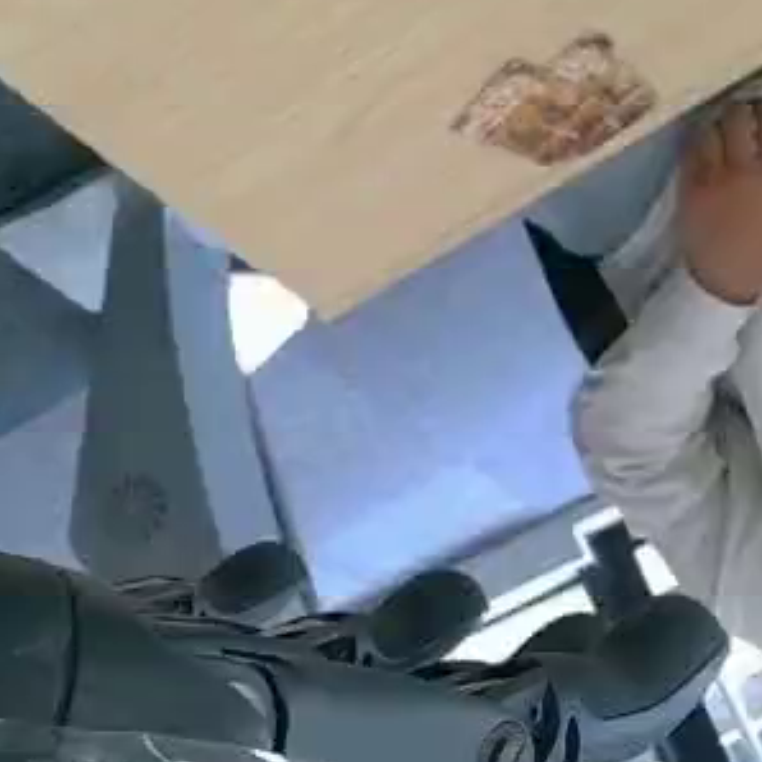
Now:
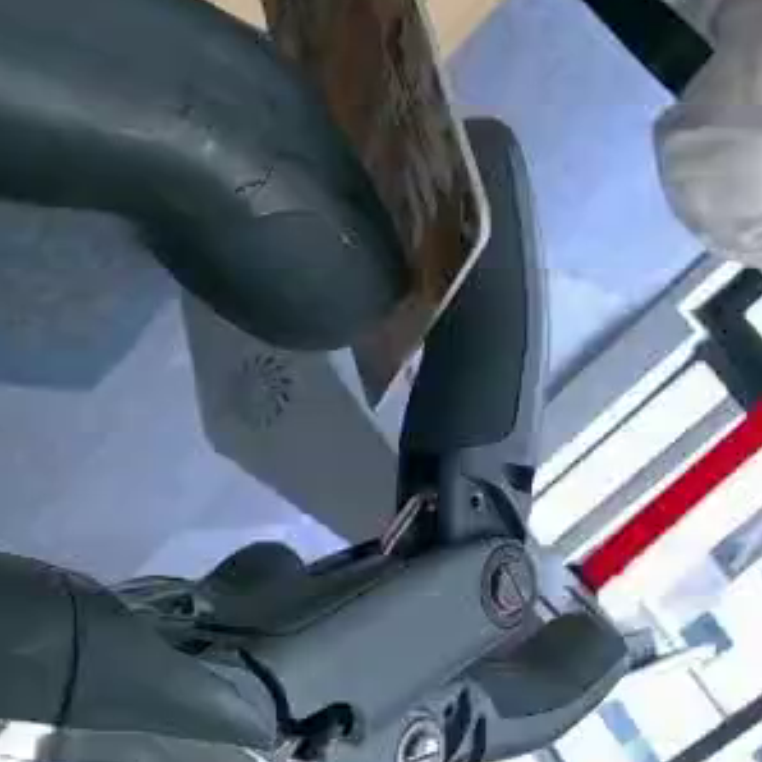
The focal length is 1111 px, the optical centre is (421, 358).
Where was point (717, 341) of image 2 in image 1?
[600, 568]
